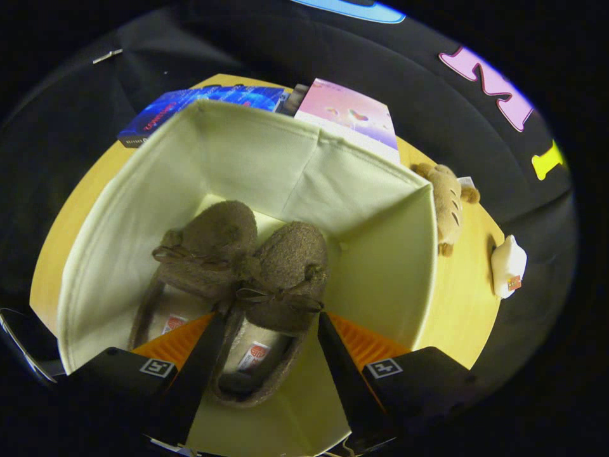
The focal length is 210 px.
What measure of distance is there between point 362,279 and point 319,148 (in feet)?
0.425

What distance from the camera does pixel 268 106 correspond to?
0.256 meters

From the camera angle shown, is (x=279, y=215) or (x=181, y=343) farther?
(x=279, y=215)

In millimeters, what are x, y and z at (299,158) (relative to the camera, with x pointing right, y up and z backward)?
(-3, 59, -146)

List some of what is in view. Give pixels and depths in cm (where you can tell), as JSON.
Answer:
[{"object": "pale fabric storage box", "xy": [372, 210], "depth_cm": 17.6}, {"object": "soft toy", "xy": [446, 205], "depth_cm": 31.4}, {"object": "small yellow tabletop", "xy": [462, 305]}]

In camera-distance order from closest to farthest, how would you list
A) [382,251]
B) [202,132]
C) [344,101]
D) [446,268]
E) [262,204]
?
[202,132], [382,251], [262,204], [344,101], [446,268]

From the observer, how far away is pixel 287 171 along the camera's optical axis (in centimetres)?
16.1

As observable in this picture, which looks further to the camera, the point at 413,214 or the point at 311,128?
the point at 413,214

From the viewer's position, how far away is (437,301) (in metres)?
0.317

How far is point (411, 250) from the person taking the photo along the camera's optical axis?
0.131 metres

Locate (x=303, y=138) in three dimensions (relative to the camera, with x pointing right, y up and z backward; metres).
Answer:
(0.001, 0.068, -0.126)

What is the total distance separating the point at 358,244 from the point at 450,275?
0.297m

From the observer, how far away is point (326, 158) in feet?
0.455

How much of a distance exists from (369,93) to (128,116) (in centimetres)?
82.1

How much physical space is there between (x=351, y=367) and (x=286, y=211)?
181mm

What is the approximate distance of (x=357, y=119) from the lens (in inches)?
10.59

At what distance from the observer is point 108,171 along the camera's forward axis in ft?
0.739

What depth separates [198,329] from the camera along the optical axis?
99 millimetres
